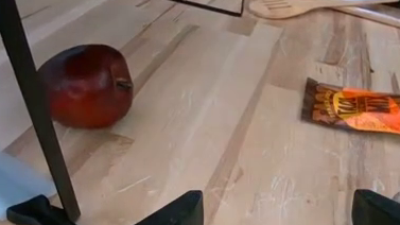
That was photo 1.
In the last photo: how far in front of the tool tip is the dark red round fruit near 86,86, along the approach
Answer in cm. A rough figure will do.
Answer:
16 centimeters
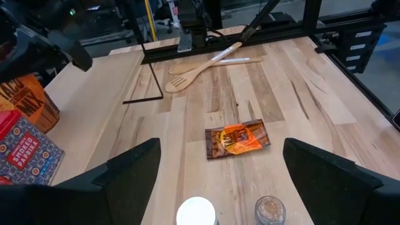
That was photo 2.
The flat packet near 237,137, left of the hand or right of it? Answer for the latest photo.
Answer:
right
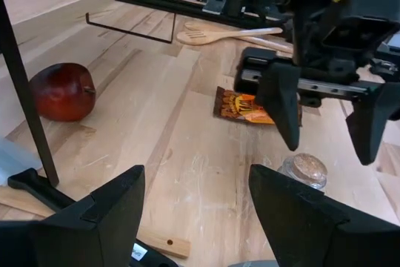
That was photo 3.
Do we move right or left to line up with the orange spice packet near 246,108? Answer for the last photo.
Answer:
right
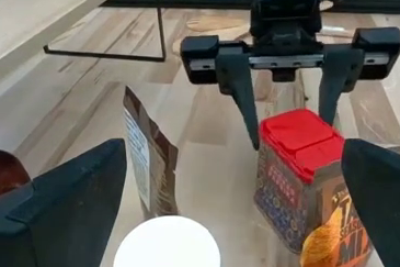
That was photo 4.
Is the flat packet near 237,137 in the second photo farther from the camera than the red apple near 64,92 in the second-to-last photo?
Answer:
yes
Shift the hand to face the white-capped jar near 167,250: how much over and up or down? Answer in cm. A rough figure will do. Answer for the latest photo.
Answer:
left by 2 centimeters / down by 6 centimeters
